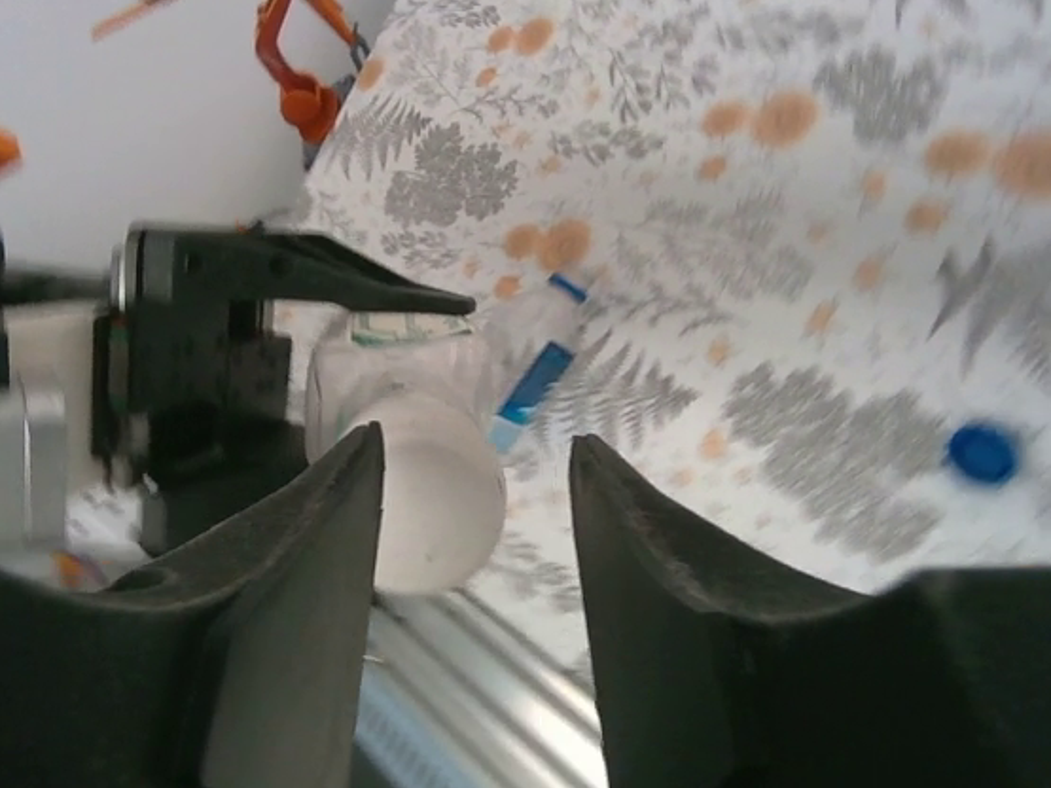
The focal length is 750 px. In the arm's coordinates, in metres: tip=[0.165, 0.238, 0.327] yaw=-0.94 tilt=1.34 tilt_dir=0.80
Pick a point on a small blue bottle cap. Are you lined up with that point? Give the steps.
Small blue bottle cap: at (983, 451)
Going straight down, the gripper lands at: (503, 455)
Gap right in the image ≈ 0.075 m
Gap up in the image ≈ 0.059 m
Image right, in the arm's axes = (cos(yaw), sin(yaw)) = (cos(-0.94), sin(-0.94)) = (0.590, -0.808)
Image up, in the arm's axes = (-sin(yaw), cos(yaw)) = (0.808, 0.590)
Move = gap right · image right + gap up · image up = 0.075 · (0.590, -0.808) + 0.059 · (0.808, 0.590) = (0.092, -0.026) m
Target = tip + move = (0.165, 0.238) + (0.092, -0.026) = (0.257, 0.212) m
Distance to move = √(0.092² + (-0.026)²) = 0.096 m
Lined up (within 0.02 m)? 0.096 ≥ 0.02, so no
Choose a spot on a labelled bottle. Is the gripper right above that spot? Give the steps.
Labelled bottle: at (542, 341)
Going straight down, the gripper lands at: (503, 455)
Gap right in the image ≈ -0.175 m, after correcting for the viewing angle (in raw pixels, the point is right of the landing spot)
Gap up in the image ≈ 0.184 m
Image right, in the arm's axes = (cos(yaw), sin(yaw)) = (cos(-0.94), sin(-0.94)) = (0.590, -0.808)
Image up, in the arm's axes = (-sin(yaw), cos(yaw)) = (0.808, 0.590)
Move = gap right · image right + gap up · image up = -0.175 · (0.590, -0.808) + 0.184 · (0.808, 0.590) = (0.045, 0.250) m
Target = tip + move = (0.165, 0.238) + (0.045, 0.250) = (0.210, 0.488) m
Distance to move = √(0.045² + 0.250²) = 0.254 m
Lined up (within 0.02 m)? 0.254 ≥ 0.02, so no
